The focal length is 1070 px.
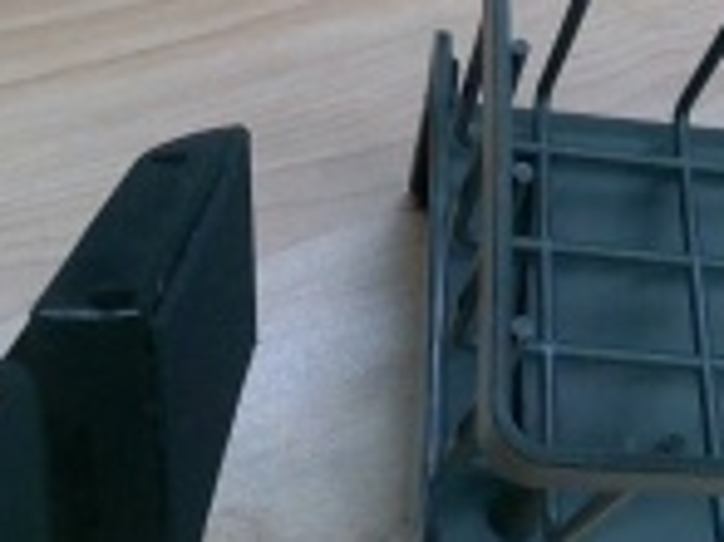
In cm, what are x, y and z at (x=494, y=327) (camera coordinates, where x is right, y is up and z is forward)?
(1.7, -0.7, 13.7)

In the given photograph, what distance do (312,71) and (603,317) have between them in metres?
0.090

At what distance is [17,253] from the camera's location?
0.227 meters

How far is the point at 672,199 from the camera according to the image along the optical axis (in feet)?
0.772

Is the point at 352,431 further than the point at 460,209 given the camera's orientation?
Yes

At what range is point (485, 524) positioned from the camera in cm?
19.5

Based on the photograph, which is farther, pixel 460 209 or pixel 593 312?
pixel 593 312

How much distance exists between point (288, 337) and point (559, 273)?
5.8 cm

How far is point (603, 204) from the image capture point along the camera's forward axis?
0.765ft

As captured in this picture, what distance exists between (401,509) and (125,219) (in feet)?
0.457

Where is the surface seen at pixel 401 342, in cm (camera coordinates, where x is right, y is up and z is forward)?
(0.8, -1.4, 22.6)

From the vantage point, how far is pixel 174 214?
0.084 meters

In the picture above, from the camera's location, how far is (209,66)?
0.252 meters

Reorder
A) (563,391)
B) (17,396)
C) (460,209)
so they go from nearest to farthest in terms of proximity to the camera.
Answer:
(17,396)
(460,209)
(563,391)

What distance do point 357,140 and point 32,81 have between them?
0.076 meters

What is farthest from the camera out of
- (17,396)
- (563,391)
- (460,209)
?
(563,391)

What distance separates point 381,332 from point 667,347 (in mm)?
59

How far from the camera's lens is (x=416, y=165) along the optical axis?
0.241 meters

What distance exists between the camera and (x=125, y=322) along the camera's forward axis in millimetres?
72

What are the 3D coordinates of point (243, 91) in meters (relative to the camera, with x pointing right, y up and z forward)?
(-0.028, 0.042, 0.250)

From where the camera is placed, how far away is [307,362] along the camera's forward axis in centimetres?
22.3

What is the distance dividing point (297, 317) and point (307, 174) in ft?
0.114
